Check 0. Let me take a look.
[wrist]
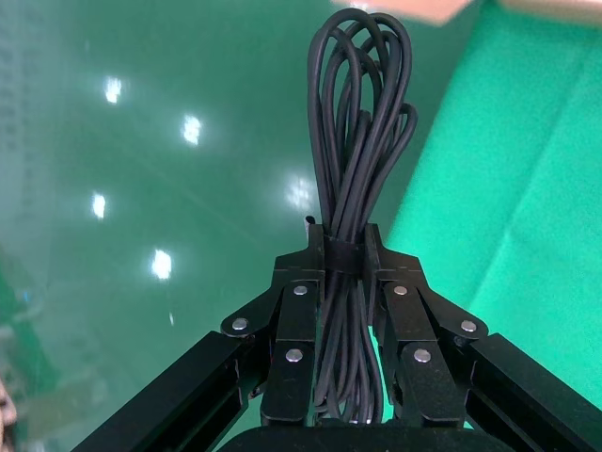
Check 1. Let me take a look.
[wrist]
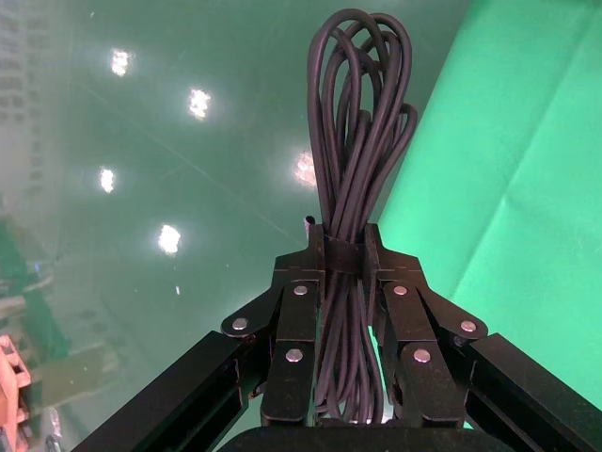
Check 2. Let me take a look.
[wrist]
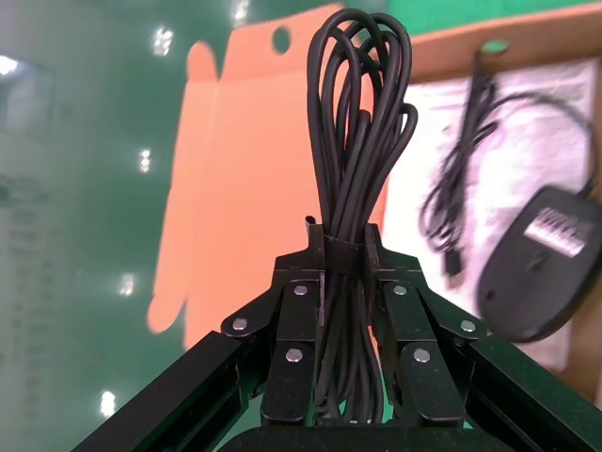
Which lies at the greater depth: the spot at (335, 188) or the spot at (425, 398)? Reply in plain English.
Ranking the spot at (335, 188) and the spot at (425, 398) by depth, the farther comes out as the spot at (335, 188).

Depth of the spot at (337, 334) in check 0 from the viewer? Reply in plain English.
Looking through the camera, the spot at (337, 334) in check 0 is about 151 millimetres away.

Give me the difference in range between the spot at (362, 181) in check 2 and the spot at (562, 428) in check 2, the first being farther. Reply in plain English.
The front-to-back separation from the spot at (562, 428) in check 2 back to the spot at (362, 181) in check 2 is 70 millimetres.

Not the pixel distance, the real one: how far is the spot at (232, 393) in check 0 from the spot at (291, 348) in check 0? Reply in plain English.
The spot at (291, 348) in check 0 lies at a distance from the spot at (232, 393) in check 0 of about 18 millimetres.

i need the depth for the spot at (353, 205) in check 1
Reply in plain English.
The spot at (353, 205) in check 1 is at a depth of 149 millimetres.

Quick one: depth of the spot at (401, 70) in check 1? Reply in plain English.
The spot at (401, 70) in check 1 sits 141 millimetres from the camera.

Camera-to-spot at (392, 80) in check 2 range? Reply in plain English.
The camera's distance to the spot at (392, 80) in check 2 comes out to 141 millimetres.

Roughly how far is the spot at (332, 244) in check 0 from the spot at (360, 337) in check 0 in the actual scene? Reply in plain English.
The straight-line distance between the spot at (332, 244) in check 0 and the spot at (360, 337) in check 0 is 37 millimetres.

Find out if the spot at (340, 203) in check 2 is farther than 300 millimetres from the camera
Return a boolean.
false

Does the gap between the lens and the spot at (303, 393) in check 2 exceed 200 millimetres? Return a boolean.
false

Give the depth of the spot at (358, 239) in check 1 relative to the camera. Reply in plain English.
Along the camera's viewing axis, the spot at (358, 239) in check 1 is 155 millimetres out.

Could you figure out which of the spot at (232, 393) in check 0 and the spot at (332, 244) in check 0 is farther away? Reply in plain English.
Of the spot at (232, 393) in check 0 and the spot at (332, 244) in check 0, the one with the larger depth is the spot at (332, 244) in check 0.

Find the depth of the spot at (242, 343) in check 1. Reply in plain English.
The range from the camera to the spot at (242, 343) in check 1 is 99 millimetres.

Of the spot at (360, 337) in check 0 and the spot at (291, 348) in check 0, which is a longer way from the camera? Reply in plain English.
Of the spot at (360, 337) in check 0 and the spot at (291, 348) in check 0, the one with the larger depth is the spot at (360, 337) in check 0.

